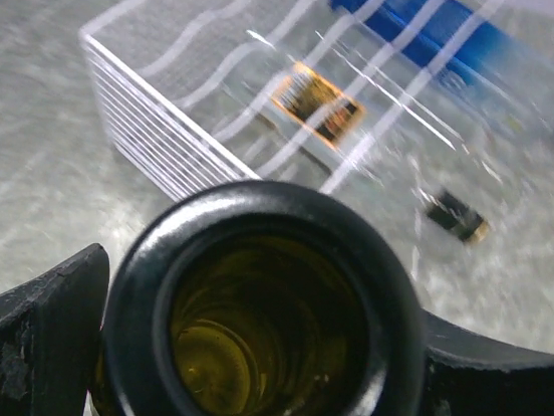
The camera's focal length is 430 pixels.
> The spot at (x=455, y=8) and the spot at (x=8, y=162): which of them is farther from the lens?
The spot at (x=455, y=8)
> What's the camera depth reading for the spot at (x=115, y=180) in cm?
About 39.9 cm
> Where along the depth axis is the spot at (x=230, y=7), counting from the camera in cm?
About 45.4 cm
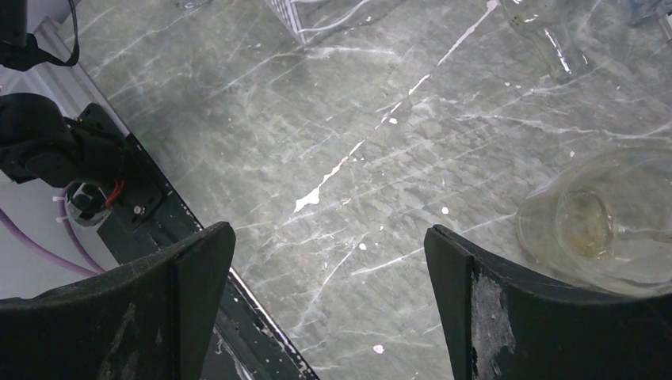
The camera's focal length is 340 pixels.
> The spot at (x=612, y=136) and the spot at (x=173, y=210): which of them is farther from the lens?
The spot at (x=173, y=210)
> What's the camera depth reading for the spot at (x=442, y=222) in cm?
About 35.5 cm
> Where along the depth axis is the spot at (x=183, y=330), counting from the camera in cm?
About 10.4 cm
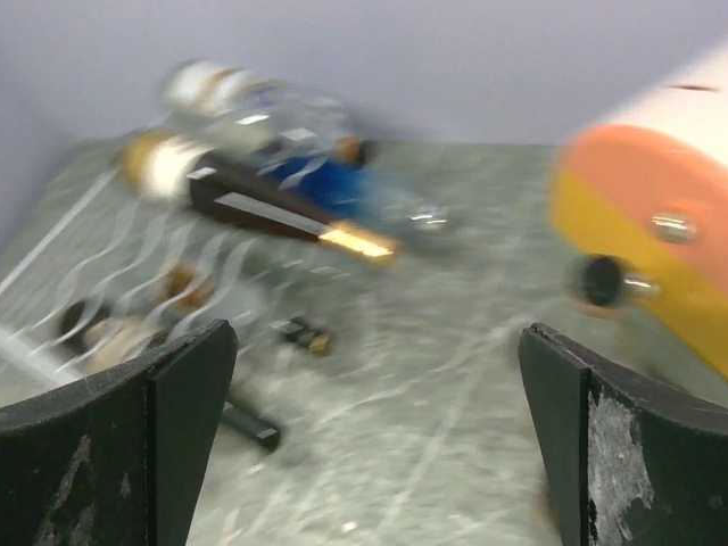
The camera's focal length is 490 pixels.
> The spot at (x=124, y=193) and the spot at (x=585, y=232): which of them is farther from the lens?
The spot at (x=124, y=193)
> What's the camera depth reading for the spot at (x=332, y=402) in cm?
About 52.0 cm
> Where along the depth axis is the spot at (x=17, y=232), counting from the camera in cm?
About 78.6 cm
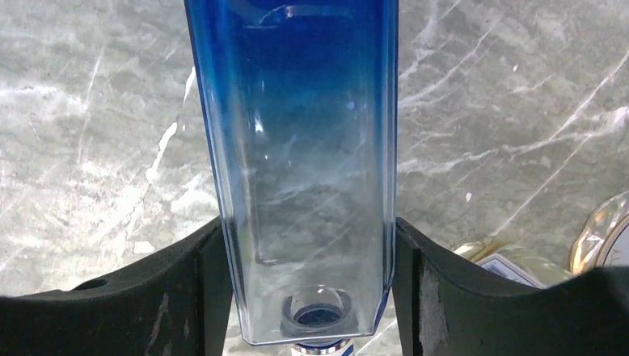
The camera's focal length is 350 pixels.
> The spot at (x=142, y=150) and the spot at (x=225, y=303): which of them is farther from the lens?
The spot at (x=142, y=150)
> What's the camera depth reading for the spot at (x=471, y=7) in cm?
About 17.3 cm
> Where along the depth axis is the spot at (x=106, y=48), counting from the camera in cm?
About 14.9 cm
